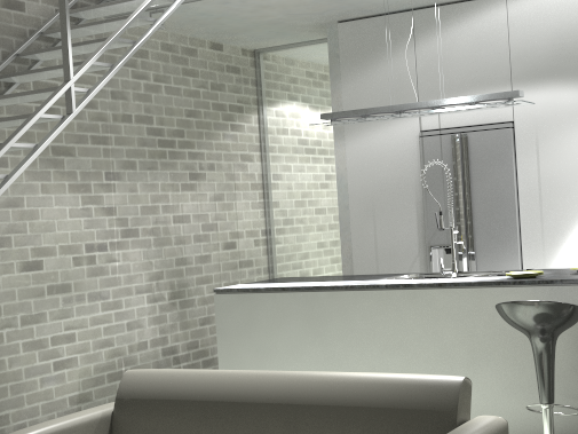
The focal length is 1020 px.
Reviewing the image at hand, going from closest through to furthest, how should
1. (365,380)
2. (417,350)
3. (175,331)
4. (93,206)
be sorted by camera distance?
(365,380) → (417,350) → (93,206) → (175,331)

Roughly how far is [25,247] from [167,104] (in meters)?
2.00

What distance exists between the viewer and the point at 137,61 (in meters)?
7.97

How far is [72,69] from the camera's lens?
5941 millimetres

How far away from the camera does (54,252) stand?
7.03 meters

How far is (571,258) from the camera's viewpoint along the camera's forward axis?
745 centimetres

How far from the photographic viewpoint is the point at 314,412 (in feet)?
14.5

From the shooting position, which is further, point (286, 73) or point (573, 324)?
point (286, 73)

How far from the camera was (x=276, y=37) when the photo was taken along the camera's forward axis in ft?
29.3

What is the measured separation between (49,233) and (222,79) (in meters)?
2.62

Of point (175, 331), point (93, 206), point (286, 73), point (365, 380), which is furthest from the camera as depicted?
point (286, 73)

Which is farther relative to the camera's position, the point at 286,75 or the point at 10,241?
the point at 286,75

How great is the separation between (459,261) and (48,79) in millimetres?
3333

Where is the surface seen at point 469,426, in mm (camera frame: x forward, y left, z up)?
(4000, -717, -831)

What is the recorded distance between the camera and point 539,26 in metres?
7.51

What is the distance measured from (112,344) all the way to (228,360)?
3.98ft

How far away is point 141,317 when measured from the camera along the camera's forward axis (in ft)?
25.6

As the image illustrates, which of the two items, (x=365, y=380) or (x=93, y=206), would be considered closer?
(x=365, y=380)

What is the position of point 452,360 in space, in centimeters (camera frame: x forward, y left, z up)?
(592, -96, -84)

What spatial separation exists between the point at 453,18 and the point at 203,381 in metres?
4.18

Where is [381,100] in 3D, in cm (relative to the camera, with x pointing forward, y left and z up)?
(816, -75, 94)

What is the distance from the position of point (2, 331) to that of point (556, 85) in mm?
4279

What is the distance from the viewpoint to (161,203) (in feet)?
26.7
